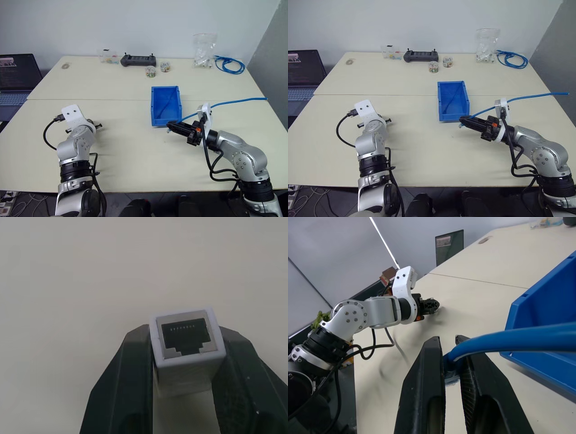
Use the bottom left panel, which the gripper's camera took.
d(the spot at 273,389, the white coupler at 187,334) (inches): 1
depth to the white coupler at 187,334 (inches): 3
viewer distance to the spot at 231,424 (inches): 3
real distance the spot at 271,377 to the spot at 183,338 (inches): 1
Euclidean the spot at 231,424–the spot at 157,373 (inches): 1
the spot at 157,373 z distance from camera (inches): 3
the spot at 183,338 camera depth (inches): 3
